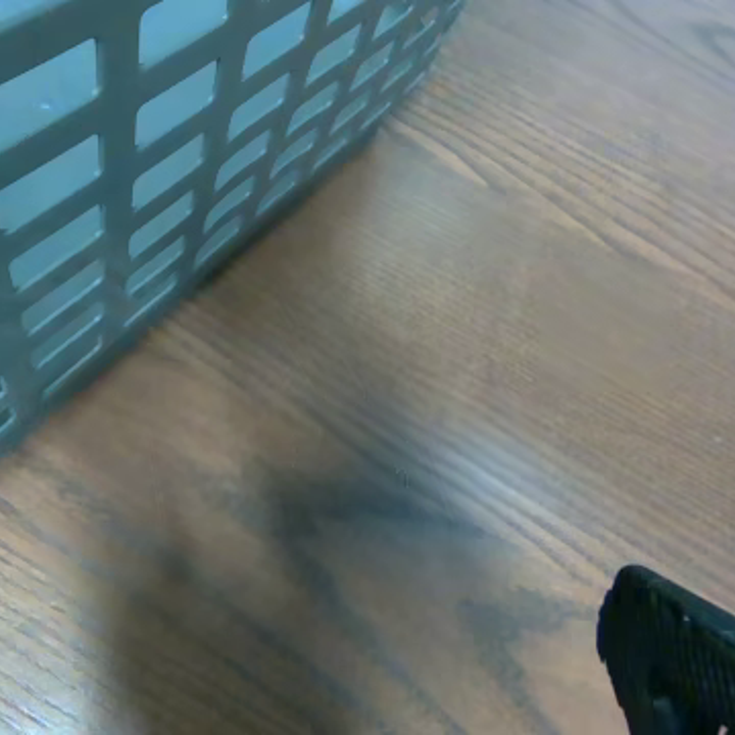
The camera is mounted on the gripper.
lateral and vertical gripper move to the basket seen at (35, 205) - 5.2 cm left / 4.2 cm up
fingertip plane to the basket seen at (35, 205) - 7.1 cm
